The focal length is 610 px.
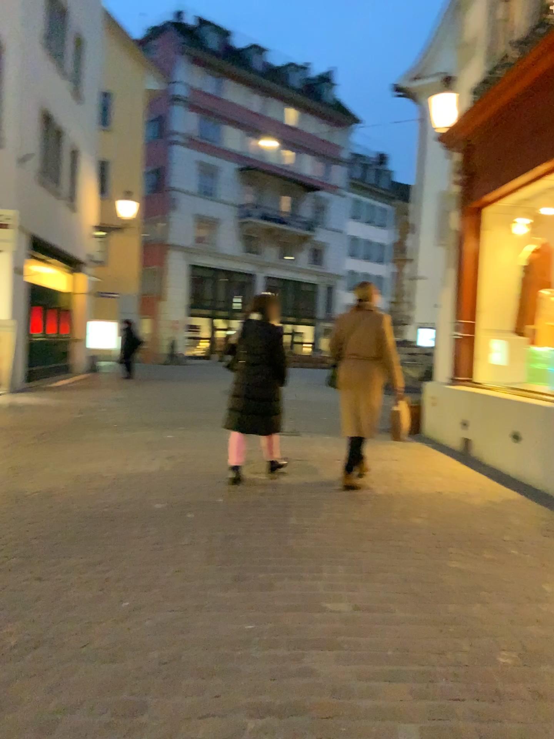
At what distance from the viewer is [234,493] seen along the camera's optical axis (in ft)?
15.5

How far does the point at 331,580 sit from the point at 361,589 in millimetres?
166

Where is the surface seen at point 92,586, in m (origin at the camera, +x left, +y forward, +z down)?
(0.89, 2.96, 1.08)

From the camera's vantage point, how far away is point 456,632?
2.50m

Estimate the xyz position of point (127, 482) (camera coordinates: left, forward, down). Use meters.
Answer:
(1.20, 4.96, 0.98)

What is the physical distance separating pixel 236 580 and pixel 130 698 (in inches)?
40.2

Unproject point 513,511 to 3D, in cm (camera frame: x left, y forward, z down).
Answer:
(-164, 423, 103)

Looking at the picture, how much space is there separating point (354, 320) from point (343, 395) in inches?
24.2

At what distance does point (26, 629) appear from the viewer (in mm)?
2521

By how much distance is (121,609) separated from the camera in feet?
8.91

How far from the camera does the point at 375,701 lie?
2.04 metres

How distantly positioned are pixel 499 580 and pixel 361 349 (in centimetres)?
226

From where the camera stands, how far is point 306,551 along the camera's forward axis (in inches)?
136

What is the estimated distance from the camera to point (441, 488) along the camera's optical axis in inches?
193

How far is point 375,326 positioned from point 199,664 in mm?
3192

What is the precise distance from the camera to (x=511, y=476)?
4.93 metres

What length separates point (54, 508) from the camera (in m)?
4.22
